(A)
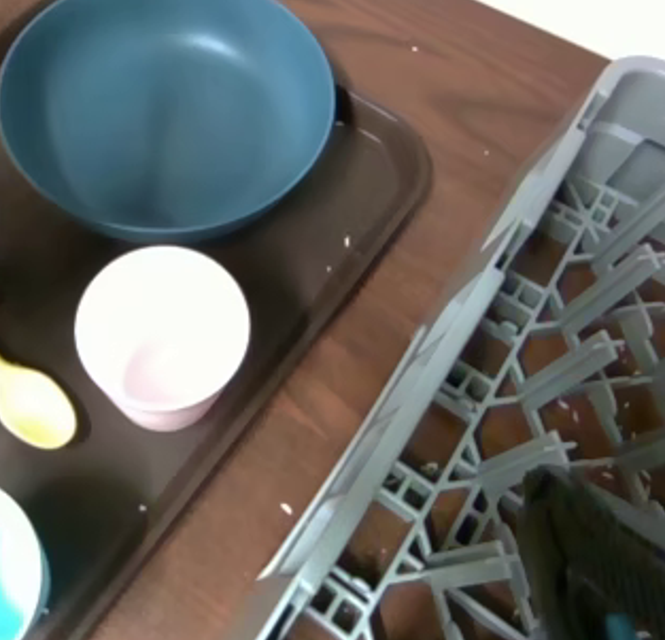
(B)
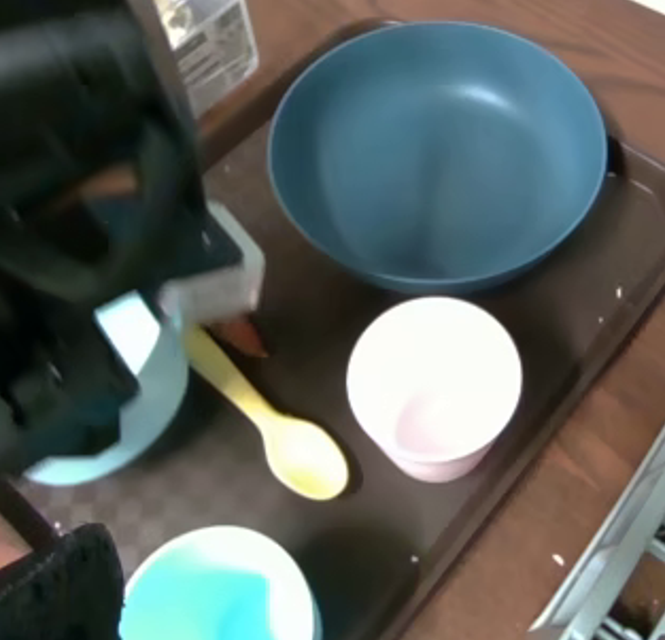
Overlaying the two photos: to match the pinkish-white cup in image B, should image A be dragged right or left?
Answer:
right
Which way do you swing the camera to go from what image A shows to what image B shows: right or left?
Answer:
left
